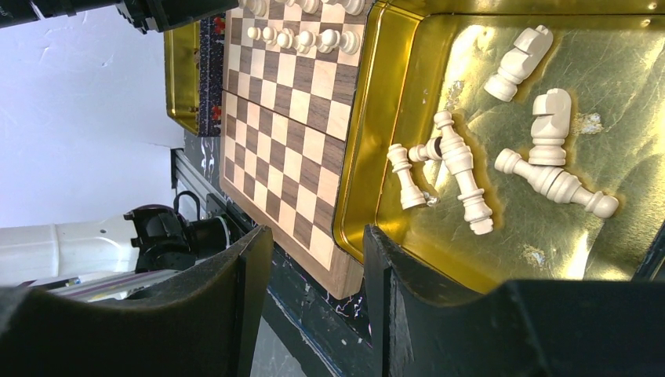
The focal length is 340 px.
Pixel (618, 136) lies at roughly 15.9 cm from the camera.
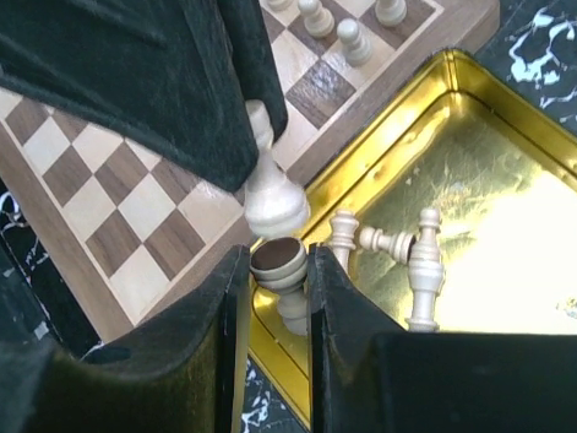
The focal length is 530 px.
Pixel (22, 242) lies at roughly 38.1 cm from the camera.
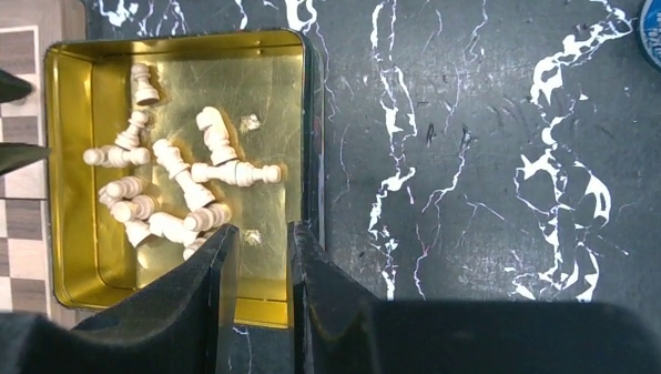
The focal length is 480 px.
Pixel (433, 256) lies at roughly 31.1 cm from the camera.
